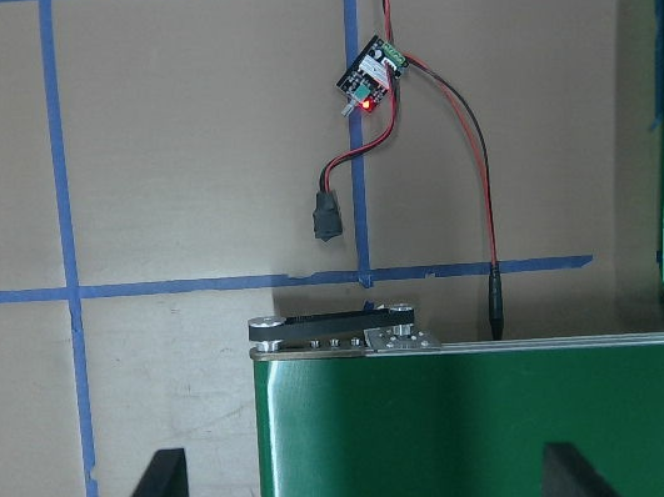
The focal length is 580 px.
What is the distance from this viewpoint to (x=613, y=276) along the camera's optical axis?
0.478 m

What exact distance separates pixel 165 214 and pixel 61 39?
160 mm

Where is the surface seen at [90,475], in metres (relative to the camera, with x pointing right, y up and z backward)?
(-0.203, -0.191, -0.480)

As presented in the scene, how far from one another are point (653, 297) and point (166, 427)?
0.414m

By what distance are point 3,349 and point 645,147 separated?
54.7cm

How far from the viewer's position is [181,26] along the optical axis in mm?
454

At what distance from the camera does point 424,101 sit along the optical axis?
0.463 m

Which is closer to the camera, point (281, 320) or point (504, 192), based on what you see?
point (281, 320)

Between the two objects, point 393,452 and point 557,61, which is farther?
point 557,61

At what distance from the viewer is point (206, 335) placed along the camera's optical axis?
0.473 m

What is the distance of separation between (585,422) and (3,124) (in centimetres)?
49.7

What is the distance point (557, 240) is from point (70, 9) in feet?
1.407

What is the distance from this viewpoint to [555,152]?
0.469 meters

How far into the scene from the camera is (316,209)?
45.7cm

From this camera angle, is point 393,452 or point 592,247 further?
point 592,247

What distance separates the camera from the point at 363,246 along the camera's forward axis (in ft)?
1.543

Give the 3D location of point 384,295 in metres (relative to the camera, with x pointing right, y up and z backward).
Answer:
(0.043, -0.038, -0.474)

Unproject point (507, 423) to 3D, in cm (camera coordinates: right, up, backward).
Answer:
(12.3, -12.3, -41.0)

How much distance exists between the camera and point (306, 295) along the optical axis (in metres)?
0.473

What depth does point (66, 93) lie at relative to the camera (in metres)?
0.456

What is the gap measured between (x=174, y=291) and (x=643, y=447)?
36.8 cm
